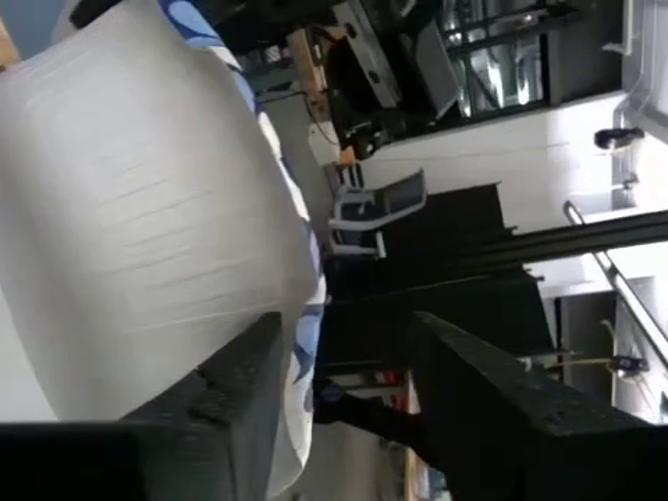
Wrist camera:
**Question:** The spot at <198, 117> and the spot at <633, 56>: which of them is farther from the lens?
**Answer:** the spot at <633, 56>

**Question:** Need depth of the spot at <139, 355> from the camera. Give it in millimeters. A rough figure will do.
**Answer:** around 112 millimeters

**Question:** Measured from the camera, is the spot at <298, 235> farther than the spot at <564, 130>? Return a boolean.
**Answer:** false

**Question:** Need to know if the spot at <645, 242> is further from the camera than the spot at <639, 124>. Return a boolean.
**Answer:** false

